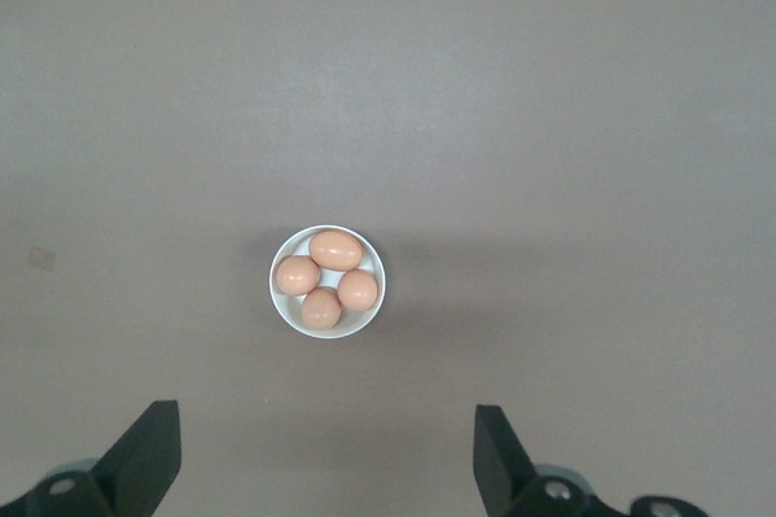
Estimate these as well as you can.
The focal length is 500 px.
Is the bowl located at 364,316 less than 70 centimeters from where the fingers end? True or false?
True.

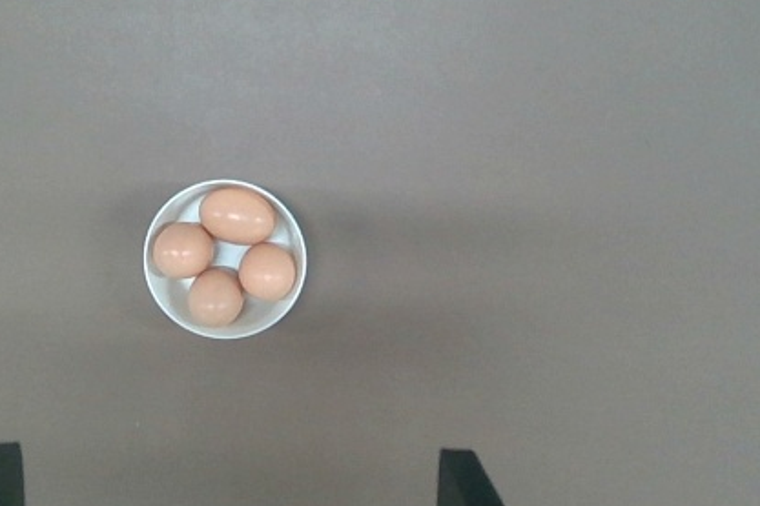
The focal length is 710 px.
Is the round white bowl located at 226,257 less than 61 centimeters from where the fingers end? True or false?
True.

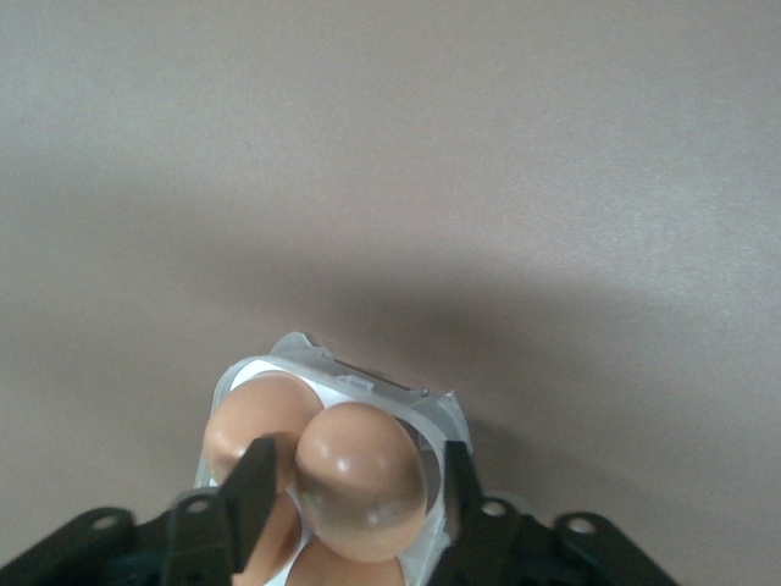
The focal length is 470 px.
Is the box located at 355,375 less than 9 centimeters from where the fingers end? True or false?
True.

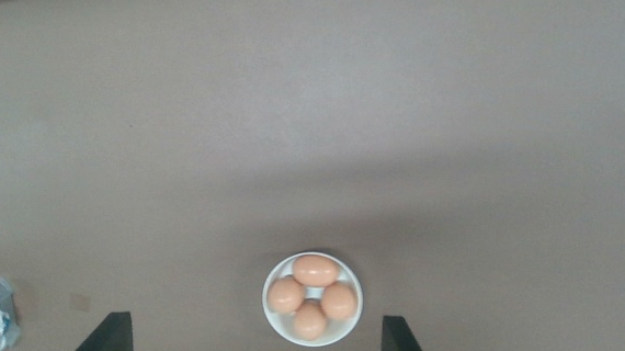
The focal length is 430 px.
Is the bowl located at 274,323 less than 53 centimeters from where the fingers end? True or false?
True.

